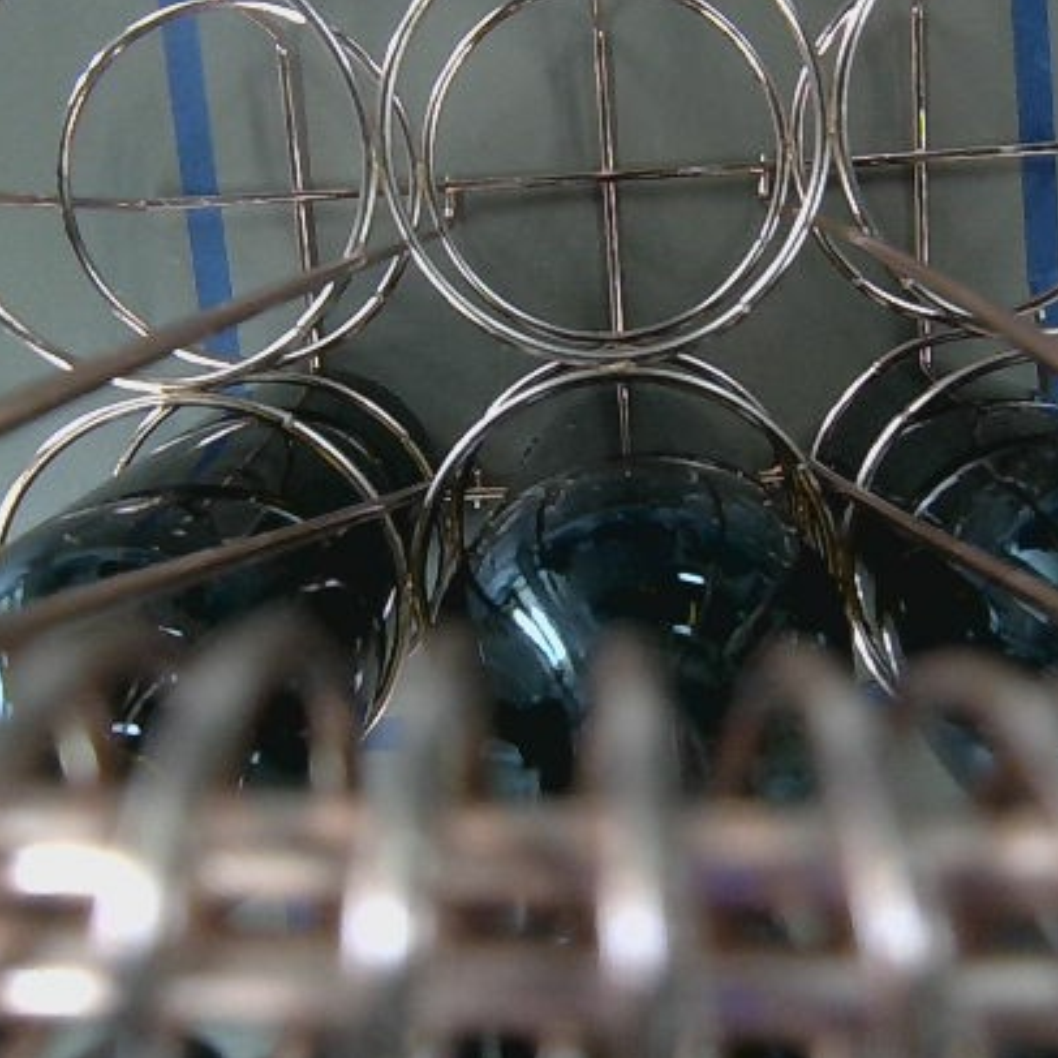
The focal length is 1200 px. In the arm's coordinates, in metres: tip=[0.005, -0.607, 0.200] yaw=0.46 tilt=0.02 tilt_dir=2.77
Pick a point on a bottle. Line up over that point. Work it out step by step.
Bottle: at (673, 551)
Going straight down, the gripper lands at: (674, 593)
Offset right in the image ≈ -0.004 m
Offset up in the image ≈ 0.041 m
Image right, in the arm's axes = (cos(yaw), sin(yaw)) = (cos(0.46), sin(0.46)) = (0.896, 0.444)
Image up, in the arm's axes = (-sin(yaw), cos(yaw)) = (-0.444, 0.896)
Move = offset right × image right + offset up × image up = -0.004 × (0.896, 0.444) + 0.041 × (-0.444, 0.896) = (-0.022, 0.035) m
Goal = tip + move = (0.005, -0.607) + (-0.022, 0.035) = (-0.017, -0.572) m
Distance to move = √((-0.022)² + 0.035²) = 0.041 m
Already lined up (within 0.02 m)? 0.041 ≥ 0.02, so no
